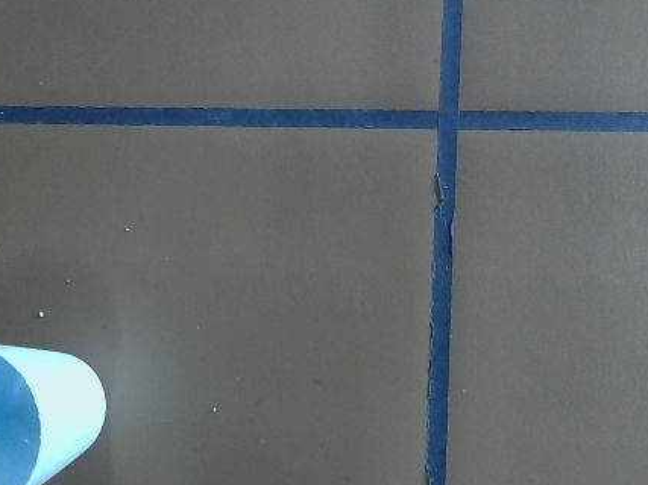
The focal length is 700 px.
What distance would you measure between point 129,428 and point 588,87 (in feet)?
0.981

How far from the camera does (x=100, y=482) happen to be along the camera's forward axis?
0.374 m

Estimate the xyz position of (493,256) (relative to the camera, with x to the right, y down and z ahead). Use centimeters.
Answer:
(8.7, 0.7, 35.8)

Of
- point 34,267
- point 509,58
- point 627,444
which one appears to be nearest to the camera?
point 627,444

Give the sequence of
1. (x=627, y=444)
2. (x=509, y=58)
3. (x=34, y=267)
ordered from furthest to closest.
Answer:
(x=34, y=267) → (x=509, y=58) → (x=627, y=444)

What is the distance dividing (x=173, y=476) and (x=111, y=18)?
0.252 metres

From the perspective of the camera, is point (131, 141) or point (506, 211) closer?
point (506, 211)

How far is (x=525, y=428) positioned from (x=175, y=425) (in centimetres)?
18.1

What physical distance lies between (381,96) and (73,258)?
0.188 meters

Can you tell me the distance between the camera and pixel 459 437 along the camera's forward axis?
352 mm

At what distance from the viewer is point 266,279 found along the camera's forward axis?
1.220 feet

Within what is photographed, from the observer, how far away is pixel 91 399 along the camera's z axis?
358 mm

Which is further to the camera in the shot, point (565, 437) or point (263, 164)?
point (263, 164)

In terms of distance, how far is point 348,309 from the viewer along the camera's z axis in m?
0.365

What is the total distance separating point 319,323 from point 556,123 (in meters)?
0.160

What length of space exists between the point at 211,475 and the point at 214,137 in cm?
17.9

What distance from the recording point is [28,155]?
394 mm

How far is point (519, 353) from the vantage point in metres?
0.352

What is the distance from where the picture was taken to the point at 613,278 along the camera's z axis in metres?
0.349

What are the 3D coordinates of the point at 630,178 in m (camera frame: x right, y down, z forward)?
(0.156, -0.033, 0.352)

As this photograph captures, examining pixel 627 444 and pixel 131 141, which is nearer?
pixel 627 444

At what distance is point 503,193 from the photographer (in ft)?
1.180

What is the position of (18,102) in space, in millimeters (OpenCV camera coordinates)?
(-170, -78, 397)
